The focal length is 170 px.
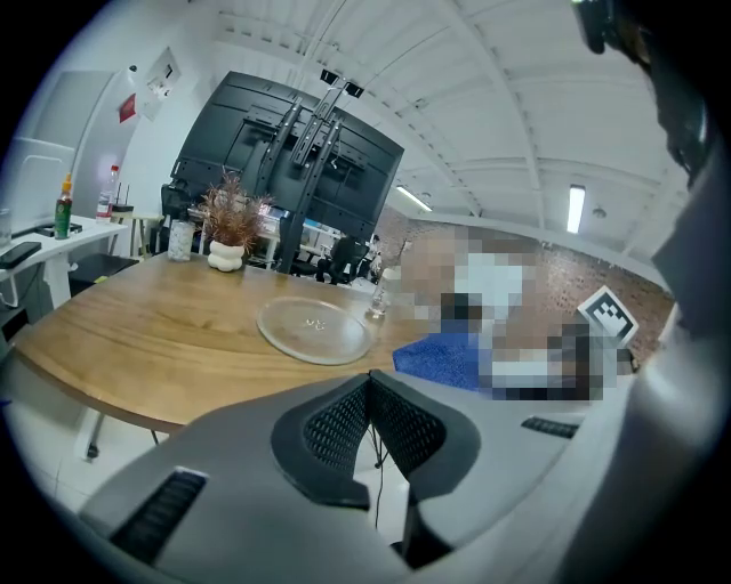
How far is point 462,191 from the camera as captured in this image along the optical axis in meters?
3.041

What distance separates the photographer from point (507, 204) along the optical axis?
2.793 metres

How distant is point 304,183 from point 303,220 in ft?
0.689

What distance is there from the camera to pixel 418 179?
3335mm

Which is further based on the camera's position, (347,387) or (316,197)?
(316,197)

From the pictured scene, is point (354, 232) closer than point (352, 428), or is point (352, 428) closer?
point (352, 428)

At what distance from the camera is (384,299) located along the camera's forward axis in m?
0.595

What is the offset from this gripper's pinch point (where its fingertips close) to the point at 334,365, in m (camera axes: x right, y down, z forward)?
(-0.065, 0.073, 0.166)

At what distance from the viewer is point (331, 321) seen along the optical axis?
41.6cm

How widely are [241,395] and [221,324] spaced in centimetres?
15.3

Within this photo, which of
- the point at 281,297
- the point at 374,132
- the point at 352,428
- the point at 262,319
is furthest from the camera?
the point at 374,132

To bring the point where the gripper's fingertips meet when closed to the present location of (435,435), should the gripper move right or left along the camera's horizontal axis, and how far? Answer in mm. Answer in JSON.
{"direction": "right", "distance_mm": 20}

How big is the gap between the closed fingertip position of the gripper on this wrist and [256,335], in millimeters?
253

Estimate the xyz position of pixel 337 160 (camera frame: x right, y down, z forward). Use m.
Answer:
(-0.160, -0.699, 0.786)

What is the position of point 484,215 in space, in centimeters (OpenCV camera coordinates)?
(290.4, -188.6, 360.0)

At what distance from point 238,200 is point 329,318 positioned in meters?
0.420

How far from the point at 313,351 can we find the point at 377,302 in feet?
1.156

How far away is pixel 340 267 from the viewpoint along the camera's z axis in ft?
8.814

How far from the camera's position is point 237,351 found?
211mm

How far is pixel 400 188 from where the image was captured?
11.874 ft

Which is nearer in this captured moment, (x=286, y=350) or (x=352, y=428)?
(x=352, y=428)

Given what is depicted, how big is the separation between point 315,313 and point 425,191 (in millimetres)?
4326

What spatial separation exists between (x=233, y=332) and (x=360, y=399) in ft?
0.878

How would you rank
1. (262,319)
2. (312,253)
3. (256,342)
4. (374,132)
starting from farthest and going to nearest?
(312,253) > (374,132) > (262,319) > (256,342)

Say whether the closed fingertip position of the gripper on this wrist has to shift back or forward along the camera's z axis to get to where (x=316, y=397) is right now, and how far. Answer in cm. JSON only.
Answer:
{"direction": "back", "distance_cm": 3.6}

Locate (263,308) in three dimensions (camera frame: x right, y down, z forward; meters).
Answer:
(-0.224, 0.038, 0.338)

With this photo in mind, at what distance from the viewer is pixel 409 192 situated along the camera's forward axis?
367.8cm
